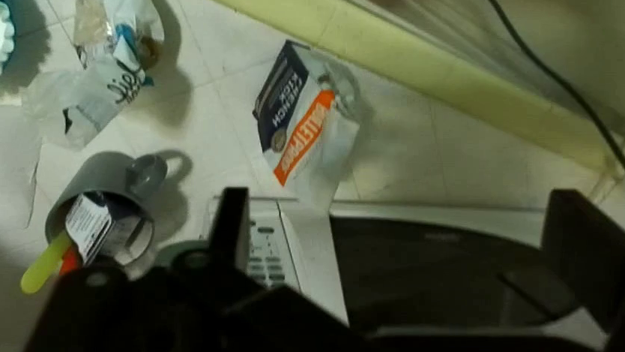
Q1. What's the range from the camera to the point at 515,309? A rough figure will do.
A1. It's about 59 centimeters away.

Q2. From where this photo was taken, how far away is the coffee bag located at 306,111? A rough figure will do.
A2. I'd estimate 47 centimeters.

Q3. Of the point at 366,231 and the plastic wrapper located at 119,29, which sits deeper in the scene?
A3. That's the point at 366,231.

Q4. From where this photo was taken, how far away is the point at 374,55? A rough figure will do.
A4. Estimated at 59 centimeters.

Q5. Does the gap between the lens and the point at 342,13 exceed 100 centimeters?
A5. no

Q6. What's the camera's distance to the point at 469,124? A rough figure will do.
A6. Close to 66 centimeters.

Q7. What's the 3D distance the coffee bag located at 306,111 to the plastic wrapper located at 119,29? A rough figure will do.
A7. Just about 17 centimeters.

